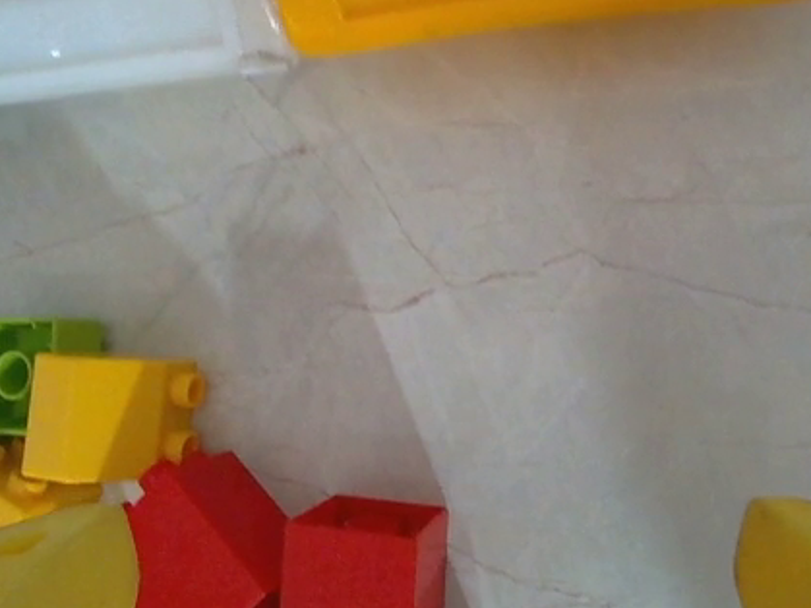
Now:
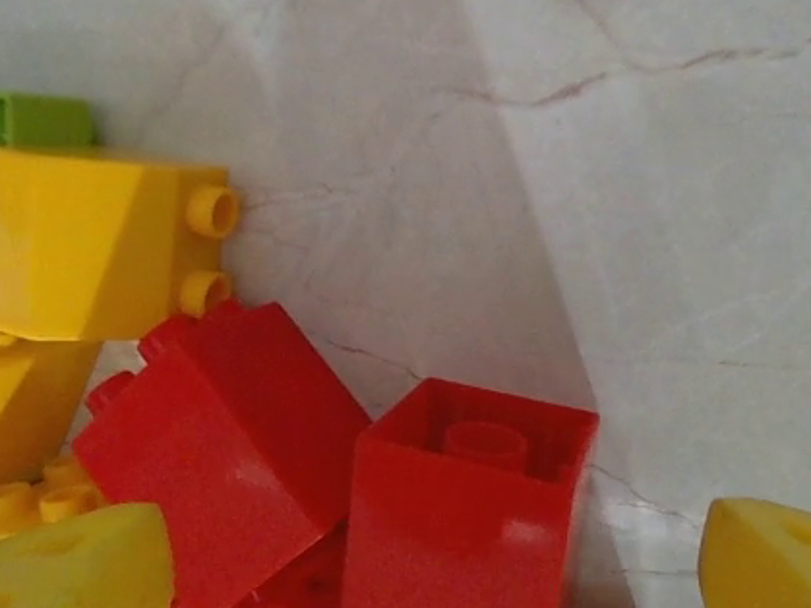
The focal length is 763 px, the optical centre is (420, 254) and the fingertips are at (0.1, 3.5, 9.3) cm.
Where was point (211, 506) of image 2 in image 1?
[189, 587]
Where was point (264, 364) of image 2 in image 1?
[223, 490]
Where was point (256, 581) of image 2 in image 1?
out of view
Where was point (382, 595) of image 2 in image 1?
out of view
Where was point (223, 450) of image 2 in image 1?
[196, 547]
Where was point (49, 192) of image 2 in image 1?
[81, 381]
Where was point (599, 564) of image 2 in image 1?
out of view
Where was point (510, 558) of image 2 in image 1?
[387, 591]
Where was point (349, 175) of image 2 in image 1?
[279, 361]
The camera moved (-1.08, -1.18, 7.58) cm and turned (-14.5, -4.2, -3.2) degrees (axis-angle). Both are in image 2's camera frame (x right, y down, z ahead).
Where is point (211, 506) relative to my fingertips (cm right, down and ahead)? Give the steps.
Match in image 1: (189, 587)
Lens distortion: small
Corrected for the turn = (189, 587) rotated by (14.5, 4.2, 3.2) degrees = (251, 362)
Parallax in y = 362 − 506 = -144 px
Pixels from centre = 362 − 254 = 108 px
Depth = (focal length × move down − pixels from centre × move ahead) ÷ parallax = (763 × (-1.18) − 108 × 7.58) ÷ (-144) = (-900.34 − 818.64) ÷ (-144) = -1718.98 ÷ (-144) = 11.9 cm
Right of the camera = (x − centre x) × depth ÷ focal length = (211 − 420) × 11.9 ÷ 763 = -3.3 cm
Down from the camera = (y − centre y) × depth ÷ focal length = (506 − 254) × 11.9 ÷ 763 = 3.9 cm
Offset = (right, down, depth) − fingertips = (-3.3, 3.9, 11.9) − (0.1, 3.5, 9.3) = (-3.4, 0.4, 2.6) cm
Between the fingers? no
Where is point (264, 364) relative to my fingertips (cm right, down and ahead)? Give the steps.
Match in image 1: (223, 490)
Lens distortion: small
Corrected for the turn = (223, 490) rotated by (14.5, 4.2, 3.2) degrees = (282, 279)
Parallax in y = 279 − 364 = -85 px
Pixels from centre = 279 − 254 = 25 px
Depth = (focal length × move down − pixels from centre × move ahead) ÷ parallax = (763 × (-1.18) − 25 × 7.58) ÷ (-85) = (-900.34 − 189.5) ÷ (-85) = -1089.84 ÷ (-85) = 12.8 cm
Right of the camera = (x − centre x) × depth ÷ focal length = (264 − 420) × 12.8 ÷ 763 = -2.6 cm
Down from the camera = (y − centre y) × depth ÷ focal length = (364 − 254) × 12.8 ÷ 763 = 1.8 cm
Offset = (right, down, depth) − fingertips = (-2.6, 1.8, 12.8) − (0.1, 3.5, 9.3) = (-2.7, -1.7, 3.5) cm
Between the fingers? no
